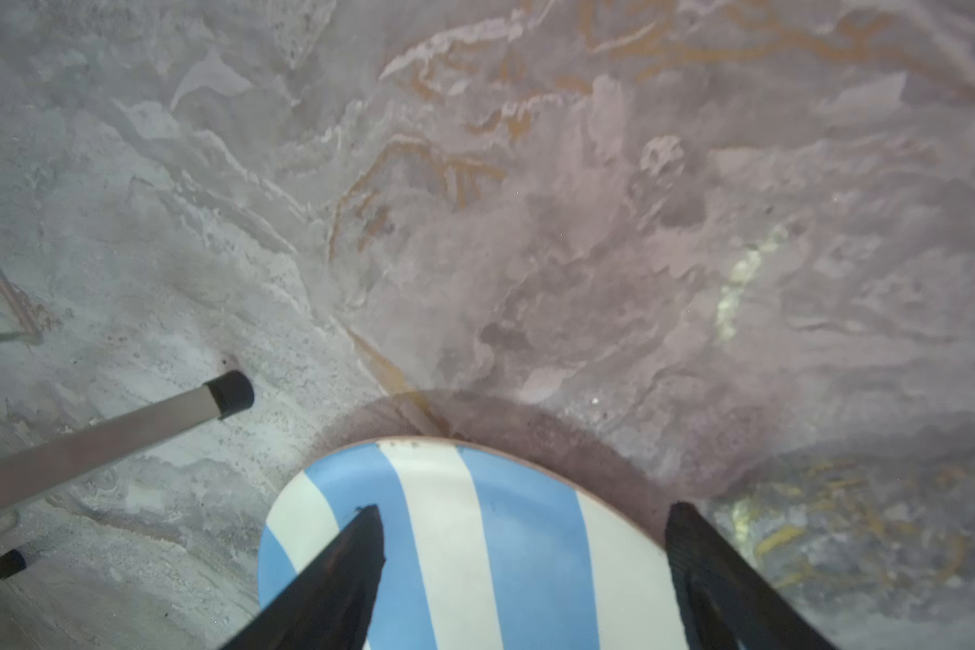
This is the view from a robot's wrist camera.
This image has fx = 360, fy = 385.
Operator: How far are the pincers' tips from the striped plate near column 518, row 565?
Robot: 3.7 cm
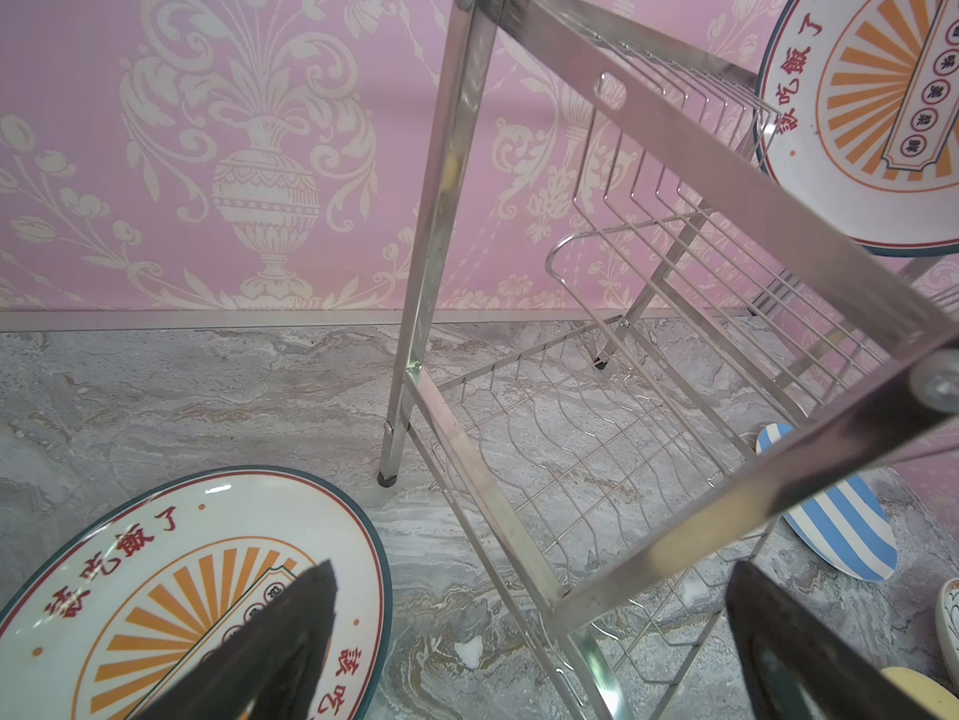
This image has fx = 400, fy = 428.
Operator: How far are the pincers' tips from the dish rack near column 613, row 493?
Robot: 35.9 cm
